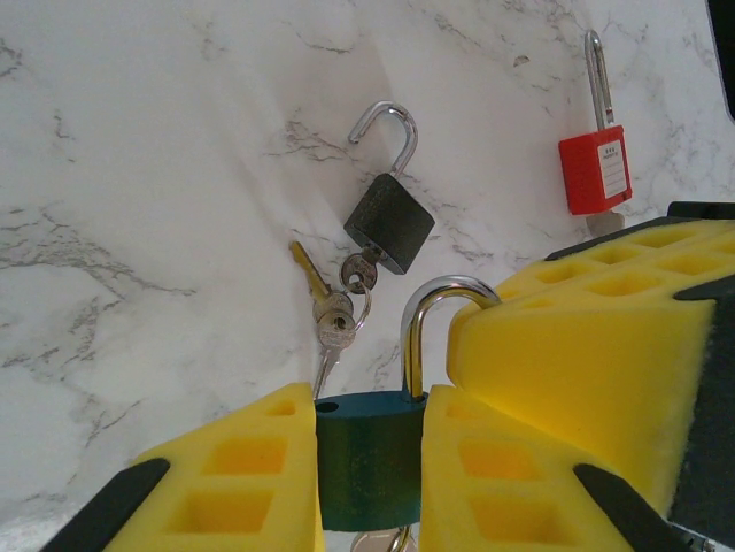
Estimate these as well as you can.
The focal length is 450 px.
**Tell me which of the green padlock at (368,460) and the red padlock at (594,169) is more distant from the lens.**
The red padlock is deeper.

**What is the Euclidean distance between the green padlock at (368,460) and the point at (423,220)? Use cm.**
About 12.1 cm.

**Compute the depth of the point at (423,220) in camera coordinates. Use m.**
0.187 m.

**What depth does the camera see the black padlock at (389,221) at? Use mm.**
The black padlock at (389,221) sits about 177 mm away.

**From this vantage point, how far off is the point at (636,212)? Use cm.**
About 32.5 cm from the camera.

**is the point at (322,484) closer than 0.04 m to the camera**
No

